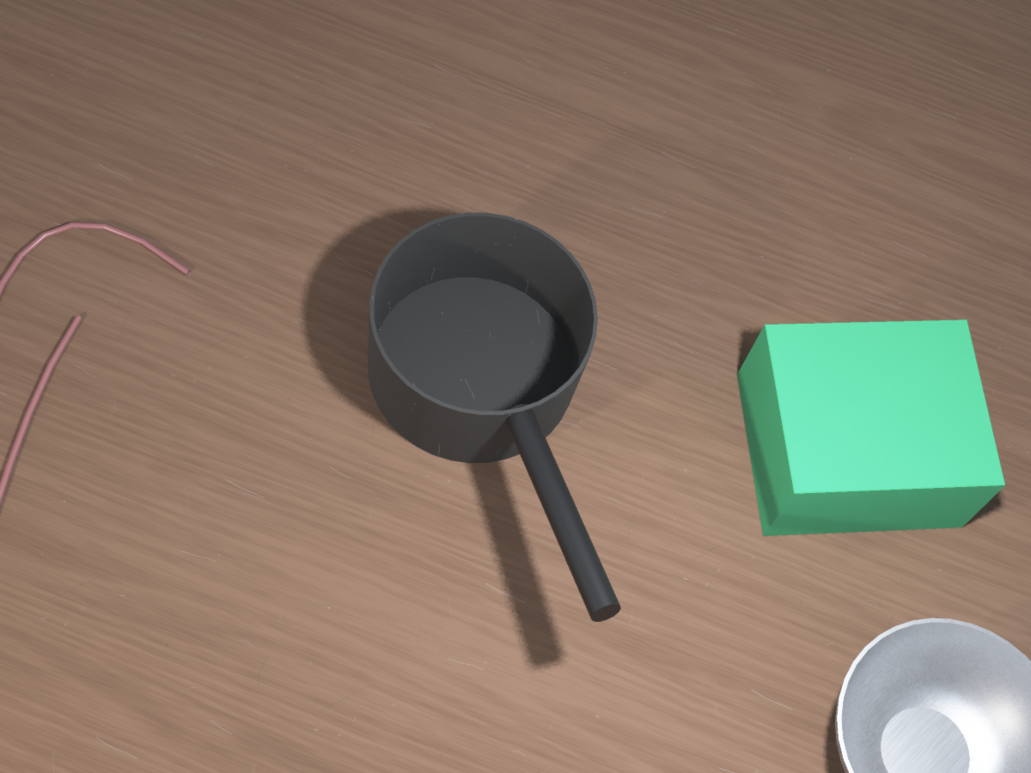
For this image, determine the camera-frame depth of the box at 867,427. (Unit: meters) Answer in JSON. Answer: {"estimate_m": 1.23}
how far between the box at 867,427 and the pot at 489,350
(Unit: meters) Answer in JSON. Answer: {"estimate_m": 0.30}
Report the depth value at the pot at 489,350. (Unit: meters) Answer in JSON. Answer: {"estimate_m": 1.31}
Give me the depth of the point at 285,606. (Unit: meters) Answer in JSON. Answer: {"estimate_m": 1.20}
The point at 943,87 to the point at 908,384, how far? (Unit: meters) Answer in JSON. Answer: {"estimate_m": 0.37}
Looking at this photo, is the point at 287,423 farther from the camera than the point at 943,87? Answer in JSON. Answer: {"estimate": false}
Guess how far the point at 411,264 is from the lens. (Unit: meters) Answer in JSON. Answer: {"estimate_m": 1.28}
